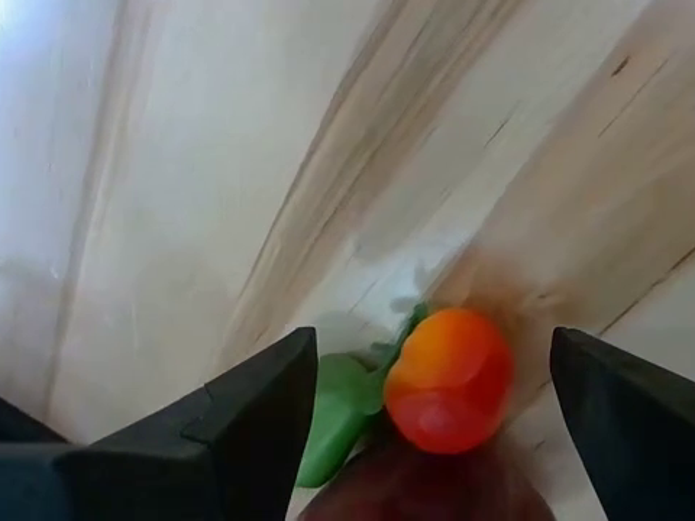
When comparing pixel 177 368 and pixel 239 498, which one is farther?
pixel 177 368

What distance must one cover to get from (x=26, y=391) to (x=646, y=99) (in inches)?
9.84

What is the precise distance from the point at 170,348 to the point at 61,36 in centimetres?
9.7

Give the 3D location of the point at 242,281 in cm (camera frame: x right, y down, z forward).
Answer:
(-3.1, 0.6, 14.2)

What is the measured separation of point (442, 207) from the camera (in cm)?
11.0

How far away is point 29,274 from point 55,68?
79mm

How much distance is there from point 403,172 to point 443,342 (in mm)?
40

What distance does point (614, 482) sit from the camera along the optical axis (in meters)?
0.077

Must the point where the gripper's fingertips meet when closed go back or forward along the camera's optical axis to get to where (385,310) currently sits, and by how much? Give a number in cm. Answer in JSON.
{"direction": "forward", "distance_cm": 2.1}

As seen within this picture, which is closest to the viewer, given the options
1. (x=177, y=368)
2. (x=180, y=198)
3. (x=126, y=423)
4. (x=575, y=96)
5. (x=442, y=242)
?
(x=575, y=96)

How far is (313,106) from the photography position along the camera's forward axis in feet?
0.361

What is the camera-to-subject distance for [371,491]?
0.113 m

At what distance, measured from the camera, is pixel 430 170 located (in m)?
0.107

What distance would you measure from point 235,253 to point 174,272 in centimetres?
2.5

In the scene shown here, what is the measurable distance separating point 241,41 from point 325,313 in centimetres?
7.3

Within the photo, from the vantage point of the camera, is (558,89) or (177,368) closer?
(558,89)

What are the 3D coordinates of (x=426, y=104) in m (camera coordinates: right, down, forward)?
(0.017, -0.034, 0.101)

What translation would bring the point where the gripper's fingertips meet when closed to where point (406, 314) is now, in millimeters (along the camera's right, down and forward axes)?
(-5, -5, 20)

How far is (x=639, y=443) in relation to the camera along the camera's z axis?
7.0 centimetres

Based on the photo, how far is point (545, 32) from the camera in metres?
0.086

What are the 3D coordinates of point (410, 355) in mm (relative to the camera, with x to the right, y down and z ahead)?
(14, 21, 105)

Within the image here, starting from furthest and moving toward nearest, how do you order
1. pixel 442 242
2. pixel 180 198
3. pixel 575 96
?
pixel 180 198, pixel 442 242, pixel 575 96

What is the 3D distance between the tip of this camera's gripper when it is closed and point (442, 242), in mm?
25

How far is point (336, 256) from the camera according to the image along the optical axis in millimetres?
127

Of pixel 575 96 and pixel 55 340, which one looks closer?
pixel 575 96

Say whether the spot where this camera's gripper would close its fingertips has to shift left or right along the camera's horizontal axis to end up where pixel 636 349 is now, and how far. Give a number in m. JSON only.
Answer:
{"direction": "right", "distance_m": 0.050}

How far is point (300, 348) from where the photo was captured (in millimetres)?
94
